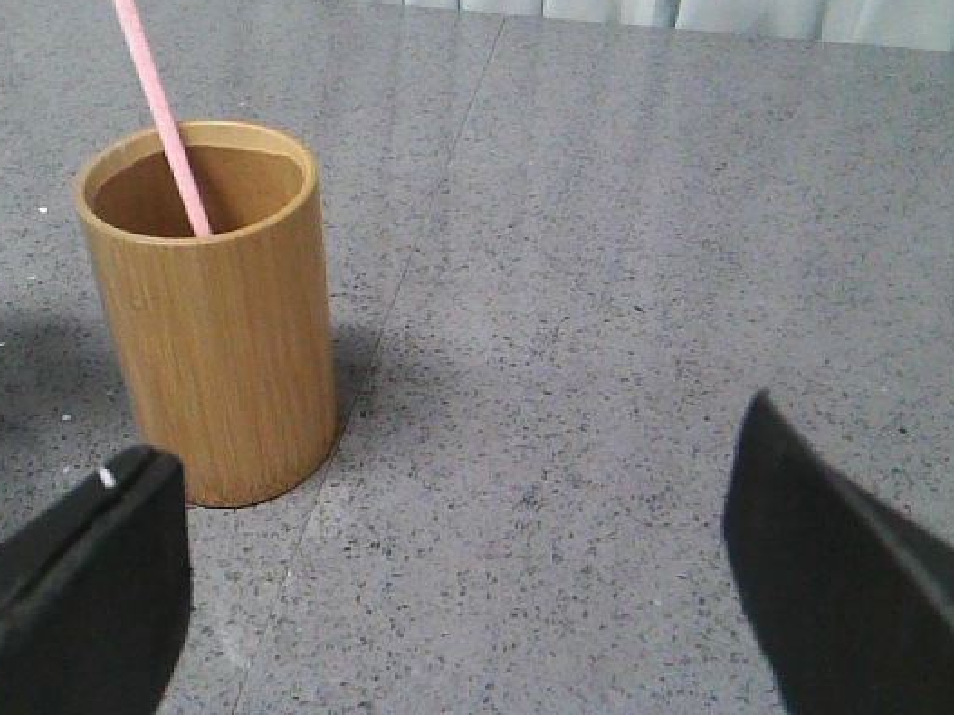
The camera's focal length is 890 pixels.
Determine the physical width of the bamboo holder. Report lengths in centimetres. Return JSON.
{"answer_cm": 7.6}
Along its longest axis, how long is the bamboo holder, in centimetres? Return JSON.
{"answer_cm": 15.0}
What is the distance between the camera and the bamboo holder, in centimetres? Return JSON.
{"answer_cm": 30.0}
